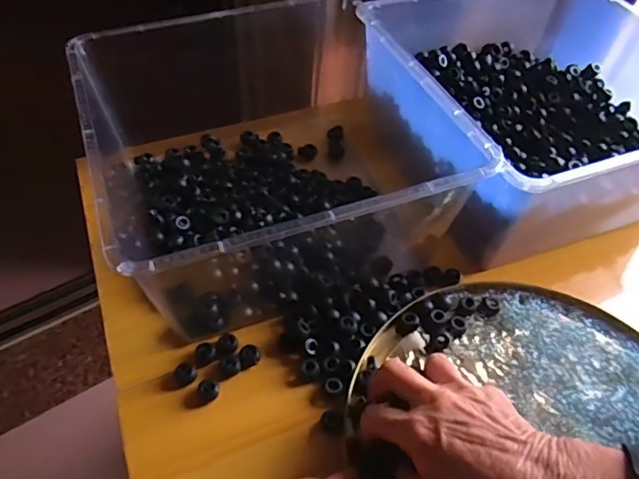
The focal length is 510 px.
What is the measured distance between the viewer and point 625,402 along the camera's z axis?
1.358ft

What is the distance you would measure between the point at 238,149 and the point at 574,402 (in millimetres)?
415

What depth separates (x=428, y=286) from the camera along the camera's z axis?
0.49 meters

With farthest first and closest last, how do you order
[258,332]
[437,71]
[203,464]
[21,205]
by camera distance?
1. [21,205]
2. [437,71]
3. [258,332]
4. [203,464]

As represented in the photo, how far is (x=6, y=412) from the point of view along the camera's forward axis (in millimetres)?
904

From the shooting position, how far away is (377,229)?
1.710 ft

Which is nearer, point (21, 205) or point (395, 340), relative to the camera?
point (395, 340)

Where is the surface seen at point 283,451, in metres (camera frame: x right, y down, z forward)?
(-0.028, 0.165, 0.395)

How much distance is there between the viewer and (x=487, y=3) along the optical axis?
2.059 ft

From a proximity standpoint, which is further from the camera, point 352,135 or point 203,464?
point 352,135

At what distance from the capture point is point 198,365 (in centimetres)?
42.2

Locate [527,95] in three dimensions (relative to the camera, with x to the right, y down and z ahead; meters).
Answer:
(0.246, -0.171, 0.615)

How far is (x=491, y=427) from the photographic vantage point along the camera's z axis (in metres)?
0.31

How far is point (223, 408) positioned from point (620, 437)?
309 mm

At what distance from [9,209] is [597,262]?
1.37 metres

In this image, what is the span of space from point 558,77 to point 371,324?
400mm

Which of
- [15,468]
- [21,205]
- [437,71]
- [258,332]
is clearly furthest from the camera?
[21,205]

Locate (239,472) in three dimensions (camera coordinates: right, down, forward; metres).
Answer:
(-0.061, 0.177, 0.387)

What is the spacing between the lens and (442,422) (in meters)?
0.32

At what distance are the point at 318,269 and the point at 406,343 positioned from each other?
10.4 centimetres

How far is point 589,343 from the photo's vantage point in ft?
1.48

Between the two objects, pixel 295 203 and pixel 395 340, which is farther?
pixel 295 203

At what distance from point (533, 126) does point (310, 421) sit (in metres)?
0.42
